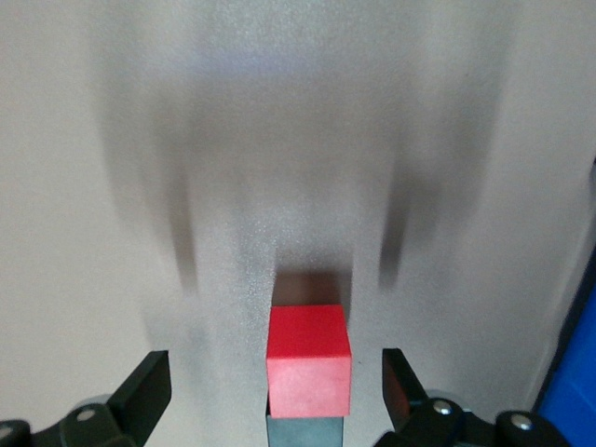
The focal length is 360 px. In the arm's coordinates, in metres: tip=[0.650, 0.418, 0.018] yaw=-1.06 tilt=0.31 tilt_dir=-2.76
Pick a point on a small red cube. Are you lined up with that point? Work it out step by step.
Small red cube: at (308, 370)
Spot straight below the gripper: (276, 356)
Error right in the image ≈ 0.015 m
Error up in the image ≈ 0.010 m (as if seen from straight overhead; perspective puts the point's pixel below the landing spot)
Image right, in the arm's axes = (cos(yaw), sin(yaw)) = (cos(-1.06), sin(-1.06)) = (0.489, -0.872)
Image up, in the arm's axes = (-sin(yaw), cos(yaw)) = (0.872, 0.489)
Move = error right · image right + error up · image up = 0.015 · (0.489, -0.872) + 0.010 · (0.872, 0.489) = (0.016, -0.008) m
Goal = tip + move = (0.650, 0.418) + (0.016, -0.008) = (0.666, 0.410) m
Distance to move = √(0.016² + (-0.008)²) = 0.018 m
Lined up (within 0.02 m)? 0.018 < 0.02, so yes
